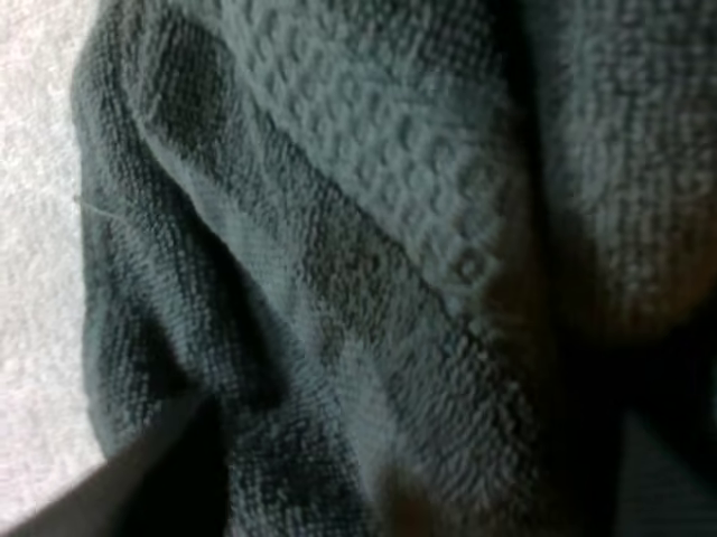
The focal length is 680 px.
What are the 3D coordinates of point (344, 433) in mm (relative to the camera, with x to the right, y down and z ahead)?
(-4, 29, 130)

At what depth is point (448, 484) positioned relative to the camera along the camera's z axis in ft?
0.354

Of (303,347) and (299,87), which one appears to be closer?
(299,87)

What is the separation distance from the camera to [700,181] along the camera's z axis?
8.9 cm

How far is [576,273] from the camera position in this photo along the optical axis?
3.89 inches

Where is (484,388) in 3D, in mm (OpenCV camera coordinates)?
(18, 17, 103)

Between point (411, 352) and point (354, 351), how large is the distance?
0.013 metres

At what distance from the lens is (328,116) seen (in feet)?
0.336

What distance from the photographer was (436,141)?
97 millimetres

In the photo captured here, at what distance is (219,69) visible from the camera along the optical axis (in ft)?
0.464

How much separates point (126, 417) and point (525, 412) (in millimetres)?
84

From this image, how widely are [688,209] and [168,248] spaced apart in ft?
0.345

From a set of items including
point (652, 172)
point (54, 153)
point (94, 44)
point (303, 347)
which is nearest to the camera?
point (652, 172)

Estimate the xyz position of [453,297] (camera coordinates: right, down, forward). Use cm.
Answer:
(1.3, 0.3, 10.3)

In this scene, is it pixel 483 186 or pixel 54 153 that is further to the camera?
pixel 54 153

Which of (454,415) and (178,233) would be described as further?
(178,233)

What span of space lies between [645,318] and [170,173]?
103 mm

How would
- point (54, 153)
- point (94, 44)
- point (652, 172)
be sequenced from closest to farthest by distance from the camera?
1. point (652, 172)
2. point (94, 44)
3. point (54, 153)

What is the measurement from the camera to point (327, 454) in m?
0.134

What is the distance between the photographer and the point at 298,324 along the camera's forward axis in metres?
0.127

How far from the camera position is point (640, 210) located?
9.0cm

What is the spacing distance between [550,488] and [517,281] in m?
0.033

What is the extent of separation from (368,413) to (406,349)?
1.7 centimetres
